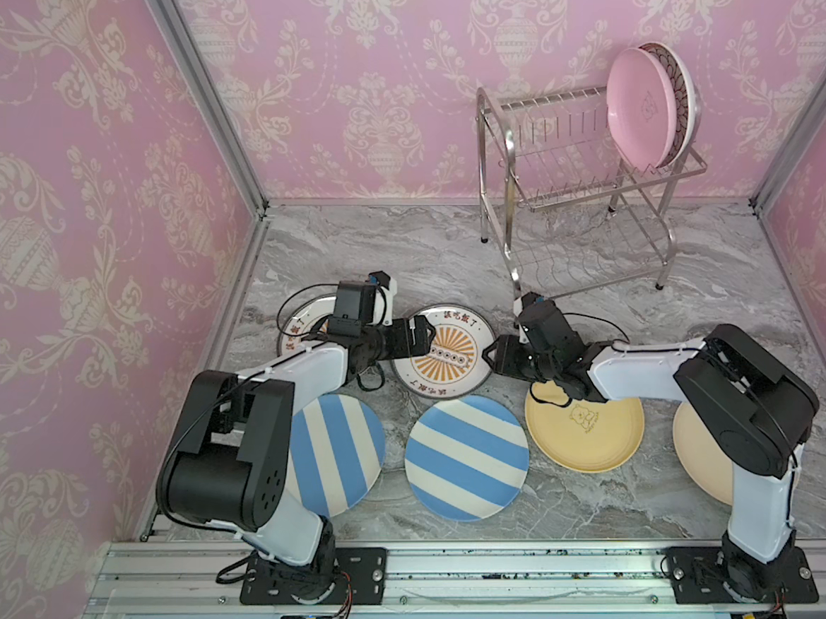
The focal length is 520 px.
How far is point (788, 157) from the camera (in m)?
1.157
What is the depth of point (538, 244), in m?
1.168
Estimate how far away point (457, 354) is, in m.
0.985
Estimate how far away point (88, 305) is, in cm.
74.9
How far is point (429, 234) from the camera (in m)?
1.183
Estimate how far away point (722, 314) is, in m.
1.042
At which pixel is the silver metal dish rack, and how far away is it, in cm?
(572, 217), 121.1 cm
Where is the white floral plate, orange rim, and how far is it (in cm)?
(685, 90), 76.7 cm
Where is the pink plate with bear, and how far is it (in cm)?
(631, 91), 90.5 cm
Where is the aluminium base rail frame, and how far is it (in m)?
(437, 602), 0.736 m
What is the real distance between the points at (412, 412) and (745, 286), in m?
0.715
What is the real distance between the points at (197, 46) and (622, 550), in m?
1.121
